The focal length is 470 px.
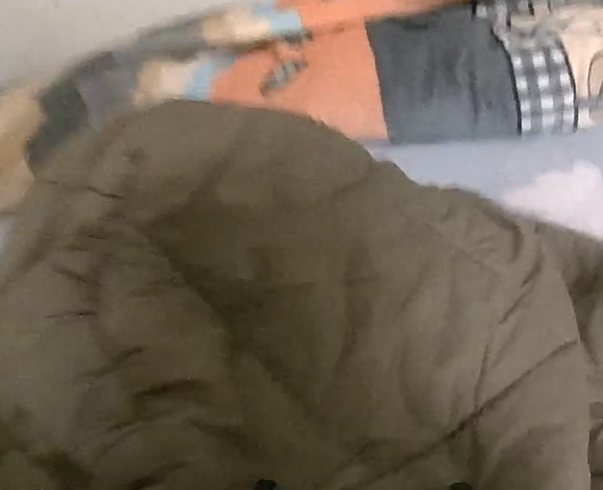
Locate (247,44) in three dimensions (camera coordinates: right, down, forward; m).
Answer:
(-0.062, -0.218, 0.473)

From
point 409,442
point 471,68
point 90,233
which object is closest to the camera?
point 409,442

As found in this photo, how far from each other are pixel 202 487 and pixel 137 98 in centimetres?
45.0

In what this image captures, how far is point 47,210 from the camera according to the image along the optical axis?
0.179m

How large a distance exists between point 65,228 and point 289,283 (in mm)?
95

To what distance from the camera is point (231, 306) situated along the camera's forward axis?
0.151 metres

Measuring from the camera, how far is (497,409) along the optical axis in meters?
0.117

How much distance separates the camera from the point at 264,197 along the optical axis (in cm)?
16.5

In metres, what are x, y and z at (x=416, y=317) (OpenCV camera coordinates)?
(0.033, 0.021, 0.134)

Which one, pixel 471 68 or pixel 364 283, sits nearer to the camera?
pixel 364 283

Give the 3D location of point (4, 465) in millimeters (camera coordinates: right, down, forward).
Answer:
(-109, 68, 130)

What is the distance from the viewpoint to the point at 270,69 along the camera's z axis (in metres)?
0.437

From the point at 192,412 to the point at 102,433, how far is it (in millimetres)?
30

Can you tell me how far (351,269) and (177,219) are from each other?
6.7cm

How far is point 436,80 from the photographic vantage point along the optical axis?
1.231 feet

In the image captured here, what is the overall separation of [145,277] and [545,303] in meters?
0.133

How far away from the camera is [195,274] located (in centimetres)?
15.9

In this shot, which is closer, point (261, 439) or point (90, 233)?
point (261, 439)

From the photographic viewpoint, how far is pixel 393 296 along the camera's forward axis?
0.456ft

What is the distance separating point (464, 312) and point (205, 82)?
393 millimetres

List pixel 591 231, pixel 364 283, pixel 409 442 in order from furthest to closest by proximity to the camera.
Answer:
1. pixel 591 231
2. pixel 364 283
3. pixel 409 442

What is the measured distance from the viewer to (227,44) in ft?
1.559

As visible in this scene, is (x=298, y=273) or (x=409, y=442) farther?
(x=298, y=273)
